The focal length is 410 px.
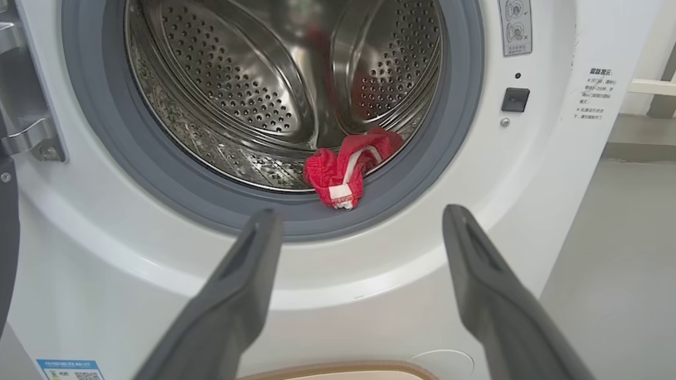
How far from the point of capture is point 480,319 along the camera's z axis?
7.9cm

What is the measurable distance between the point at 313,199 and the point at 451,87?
186 millimetres

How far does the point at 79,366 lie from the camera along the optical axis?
1.595ft

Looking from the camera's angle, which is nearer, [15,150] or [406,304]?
[15,150]

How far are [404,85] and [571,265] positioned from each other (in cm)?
51.7

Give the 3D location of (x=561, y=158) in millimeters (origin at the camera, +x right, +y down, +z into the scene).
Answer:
(204, -28, 351)

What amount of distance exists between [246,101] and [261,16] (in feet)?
0.473

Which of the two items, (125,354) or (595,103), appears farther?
(125,354)

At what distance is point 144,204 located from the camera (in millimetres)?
382

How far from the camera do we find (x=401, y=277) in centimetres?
43.7

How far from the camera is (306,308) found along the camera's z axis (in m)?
0.447

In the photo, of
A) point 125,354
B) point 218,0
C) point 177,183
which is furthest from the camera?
point 218,0

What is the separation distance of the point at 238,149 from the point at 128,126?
355 mm

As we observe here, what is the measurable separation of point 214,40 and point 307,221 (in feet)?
1.249

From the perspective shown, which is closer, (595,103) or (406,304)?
(595,103)

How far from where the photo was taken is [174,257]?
16.53 inches

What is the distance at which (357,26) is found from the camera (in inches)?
24.17

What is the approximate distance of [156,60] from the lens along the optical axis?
23.95 inches

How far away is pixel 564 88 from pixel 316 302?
322 mm

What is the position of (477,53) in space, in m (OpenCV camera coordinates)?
(0.113, -0.111, 0.310)

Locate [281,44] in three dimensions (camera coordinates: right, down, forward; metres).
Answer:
(-0.092, -0.238, 0.645)

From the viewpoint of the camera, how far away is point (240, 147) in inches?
27.88

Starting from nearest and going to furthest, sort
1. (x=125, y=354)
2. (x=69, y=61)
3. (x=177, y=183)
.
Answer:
1. (x=69, y=61)
2. (x=177, y=183)
3. (x=125, y=354)
